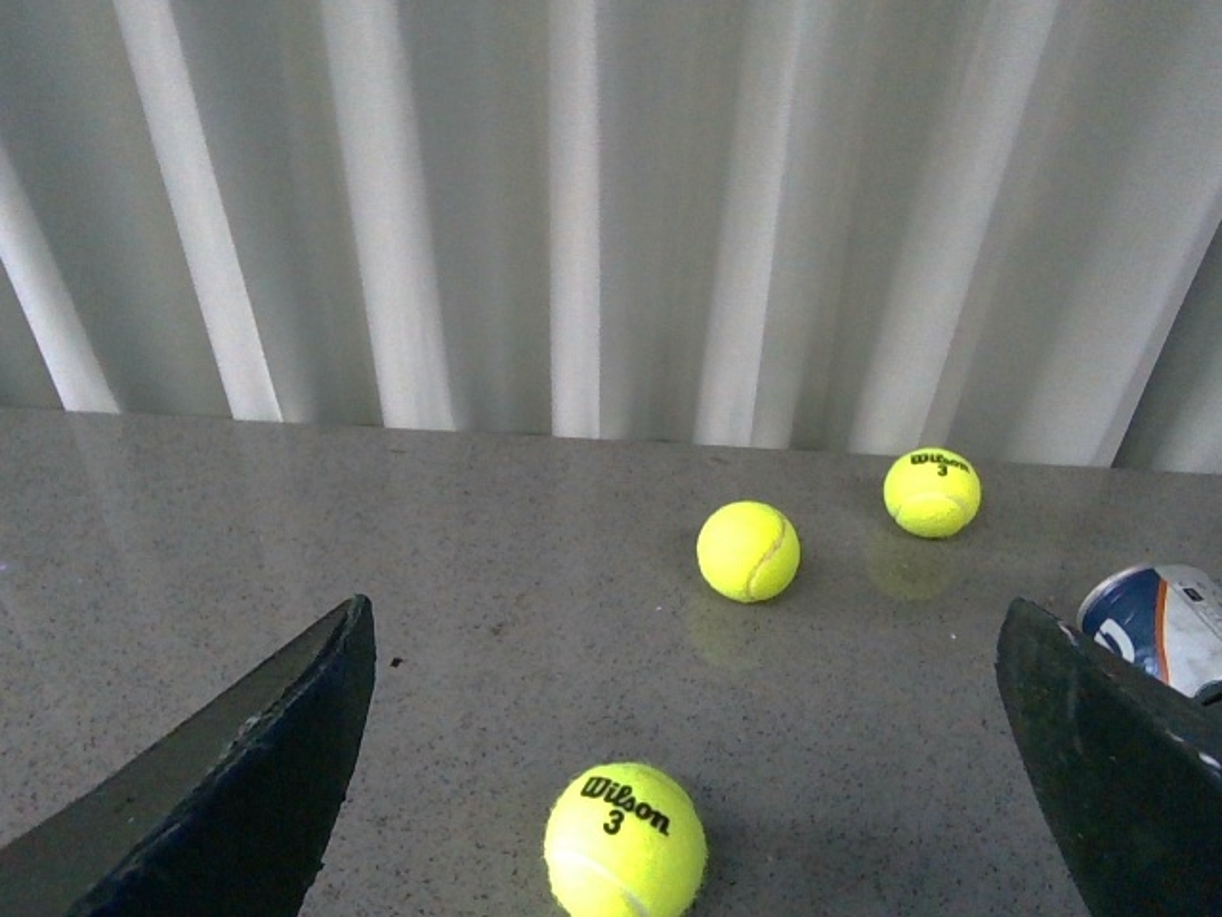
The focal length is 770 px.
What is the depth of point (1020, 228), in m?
0.582
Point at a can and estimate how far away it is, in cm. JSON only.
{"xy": [1156, 612], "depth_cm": 36.2}
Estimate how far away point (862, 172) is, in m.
0.566
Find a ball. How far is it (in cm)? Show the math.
Location: (625, 851)
Endpoints: (545, 839), (705, 839)
Size in the image = 705 − 545 = 160 px
Real size ≈ 6.7 cm
Distance from the camera = focal length × real size ÷ size in the image = 770 × 6.7 ÷ 160 = 32.2 cm
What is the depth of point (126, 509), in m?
0.579
